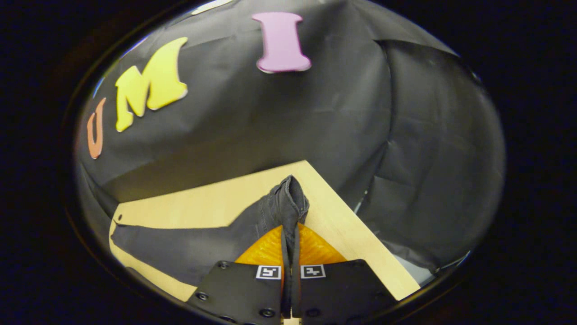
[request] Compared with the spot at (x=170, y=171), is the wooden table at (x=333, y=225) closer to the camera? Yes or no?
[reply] yes
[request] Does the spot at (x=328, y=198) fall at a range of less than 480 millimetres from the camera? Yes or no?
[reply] yes
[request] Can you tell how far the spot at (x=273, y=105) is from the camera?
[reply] approx. 399 millimetres
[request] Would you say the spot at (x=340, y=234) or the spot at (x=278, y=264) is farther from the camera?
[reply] the spot at (x=340, y=234)
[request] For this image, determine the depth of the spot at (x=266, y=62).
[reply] approx. 306 millimetres
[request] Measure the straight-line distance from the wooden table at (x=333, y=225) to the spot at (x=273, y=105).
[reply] approx. 407 millimetres
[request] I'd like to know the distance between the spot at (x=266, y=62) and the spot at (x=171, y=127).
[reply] approx. 347 millimetres
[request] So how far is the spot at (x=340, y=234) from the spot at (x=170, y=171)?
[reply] approx. 576 millimetres
